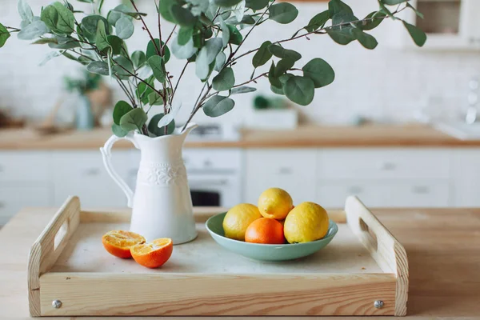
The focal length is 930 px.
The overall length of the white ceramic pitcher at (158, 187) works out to 0.6 ft.
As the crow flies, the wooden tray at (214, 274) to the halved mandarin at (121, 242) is 0.6 ft.
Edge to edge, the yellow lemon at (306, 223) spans 0.2 ft.
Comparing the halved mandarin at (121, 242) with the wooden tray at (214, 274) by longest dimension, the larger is the wooden tray.
